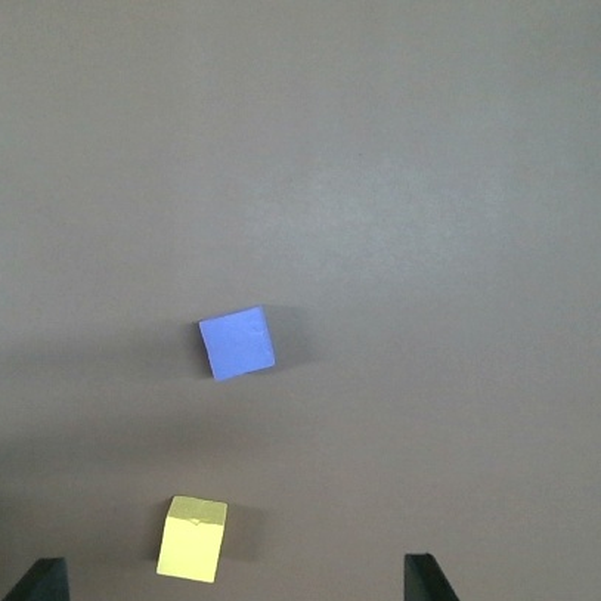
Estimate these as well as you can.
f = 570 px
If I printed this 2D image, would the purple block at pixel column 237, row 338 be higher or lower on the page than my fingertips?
Higher
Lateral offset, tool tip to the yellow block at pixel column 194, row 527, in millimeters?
Left: 66 mm
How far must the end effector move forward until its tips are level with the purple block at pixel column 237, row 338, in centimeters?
Approx. 38.5 cm
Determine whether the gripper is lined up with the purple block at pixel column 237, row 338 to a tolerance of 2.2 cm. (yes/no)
No
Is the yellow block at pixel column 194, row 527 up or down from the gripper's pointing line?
Down
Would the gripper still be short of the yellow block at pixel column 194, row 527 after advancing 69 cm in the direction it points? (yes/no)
No
